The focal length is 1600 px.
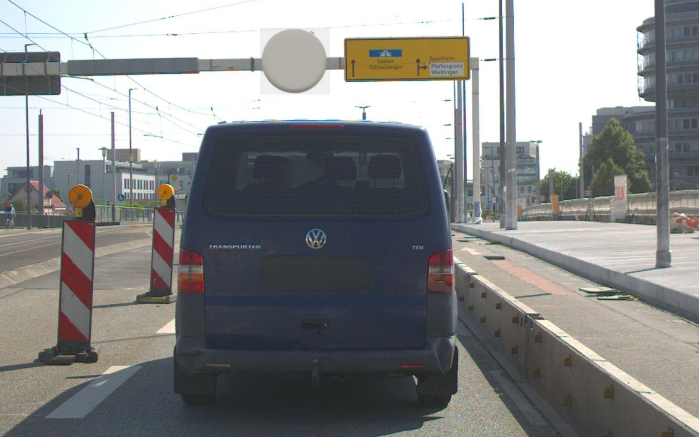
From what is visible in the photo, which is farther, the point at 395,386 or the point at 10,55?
the point at 10,55

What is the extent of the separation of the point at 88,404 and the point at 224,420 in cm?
123

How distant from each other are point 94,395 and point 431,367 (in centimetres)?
290

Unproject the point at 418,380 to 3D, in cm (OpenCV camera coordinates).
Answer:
(42, 97, 975)

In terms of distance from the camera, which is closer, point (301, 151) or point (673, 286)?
point (301, 151)

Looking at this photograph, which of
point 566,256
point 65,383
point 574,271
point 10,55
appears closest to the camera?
point 65,383

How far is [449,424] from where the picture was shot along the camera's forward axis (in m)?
10.2

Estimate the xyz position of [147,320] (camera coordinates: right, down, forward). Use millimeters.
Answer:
(-2228, 1121, 17745)

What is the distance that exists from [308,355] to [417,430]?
0.83 meters

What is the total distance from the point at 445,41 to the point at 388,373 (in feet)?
213

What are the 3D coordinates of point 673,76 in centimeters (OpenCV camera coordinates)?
(516, -223, 2543)

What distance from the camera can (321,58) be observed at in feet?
243

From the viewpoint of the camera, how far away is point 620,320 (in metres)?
18.1

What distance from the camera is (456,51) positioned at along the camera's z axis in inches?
2908

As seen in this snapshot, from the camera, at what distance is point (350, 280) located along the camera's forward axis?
9890mm

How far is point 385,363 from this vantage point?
385 inches

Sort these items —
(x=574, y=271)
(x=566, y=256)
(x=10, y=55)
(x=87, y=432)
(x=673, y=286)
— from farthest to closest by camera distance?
1. (x=10, y=55)
2. (x=566, y=256)
3. (x=574, y=271)
4. (x=673, y=286)
5. (x=87, y=432)

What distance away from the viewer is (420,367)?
9.77 m

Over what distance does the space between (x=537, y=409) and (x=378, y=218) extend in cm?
202

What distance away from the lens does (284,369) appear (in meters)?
9.74

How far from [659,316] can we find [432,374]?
34.4ft

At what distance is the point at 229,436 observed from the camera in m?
9.75
